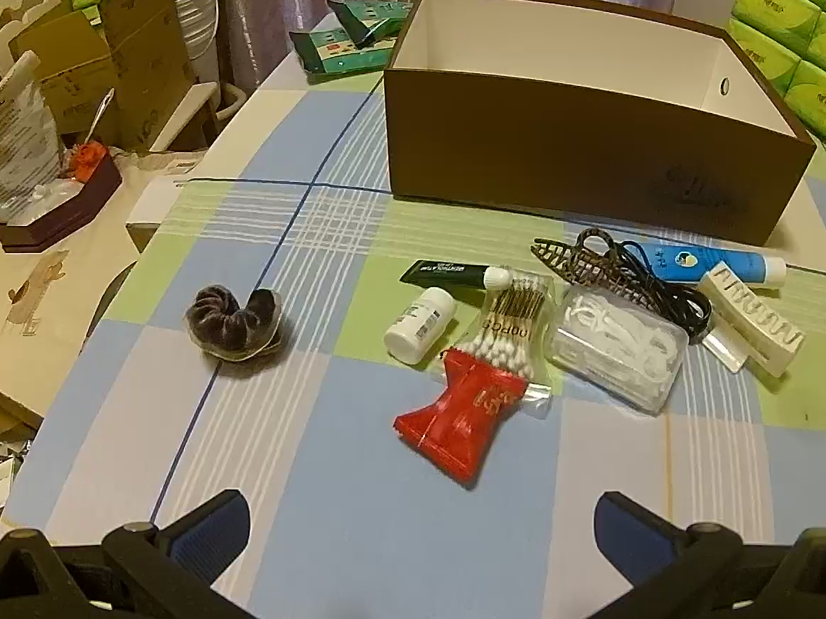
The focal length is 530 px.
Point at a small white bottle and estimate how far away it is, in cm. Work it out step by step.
Position in the image: (420, 325)
Edges: (394, 358), (446, 291)
Span in the image = √((446 - 394)² + (358 - 291)²) = 85 px
Actual span ≈ 5.3 cm
Distance from the camera = focal length × actual span / span in the image = 530 × 5.3 / 85 = 33.0 cm
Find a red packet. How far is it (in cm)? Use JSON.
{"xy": [461, 413], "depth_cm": 28.4}
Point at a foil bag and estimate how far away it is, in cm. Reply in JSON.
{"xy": [10, 136], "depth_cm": 76.2}
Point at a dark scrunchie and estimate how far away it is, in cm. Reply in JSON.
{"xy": [234, 328], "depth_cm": 30.5}
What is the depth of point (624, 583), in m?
0.254
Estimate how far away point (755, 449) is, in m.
0.297
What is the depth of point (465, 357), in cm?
31.4
